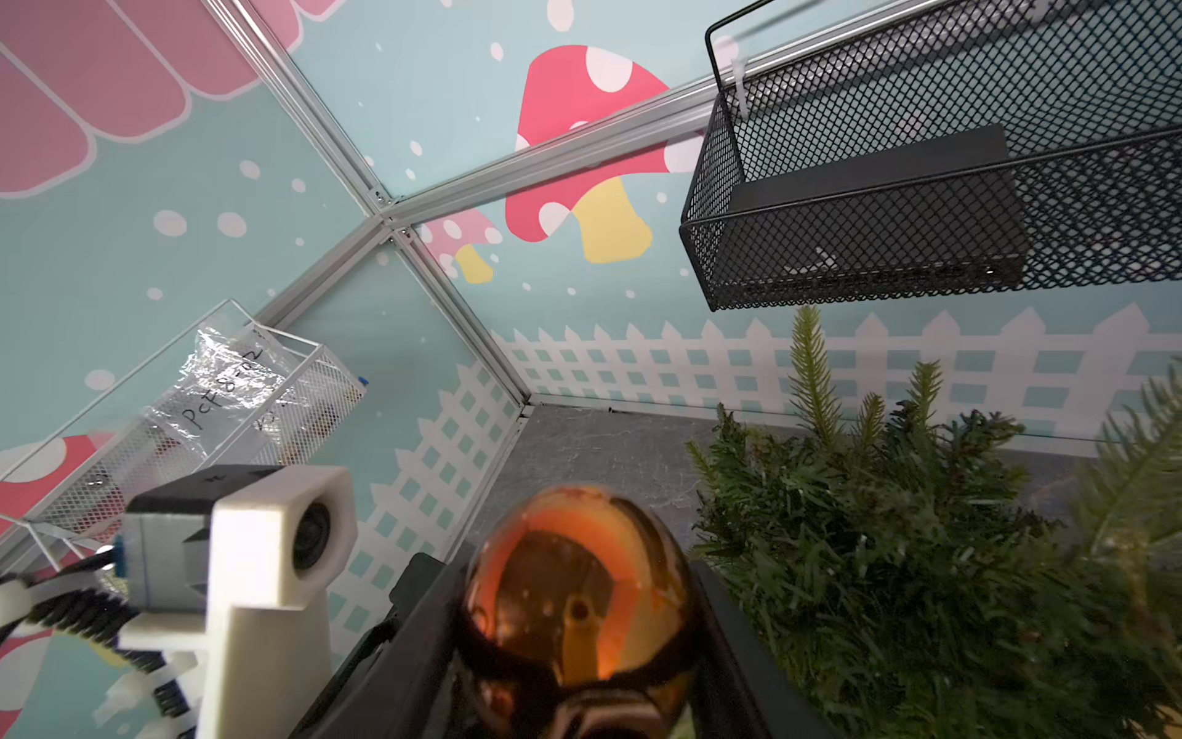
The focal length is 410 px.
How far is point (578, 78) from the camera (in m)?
0.420
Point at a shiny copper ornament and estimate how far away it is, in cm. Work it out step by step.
Position in the image: (576, 645)
Endpoints: (462, 609), (695, 612)
Apparent span = √((695 - 462)² + (612 - 609)²) = 233 px
Real span ≈ 4.2 cm
Depth = focal length × real span / apparent span = 410 × 4.2 / 233 = 7.4 cm
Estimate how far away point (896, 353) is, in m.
0.476
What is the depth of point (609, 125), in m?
0.401
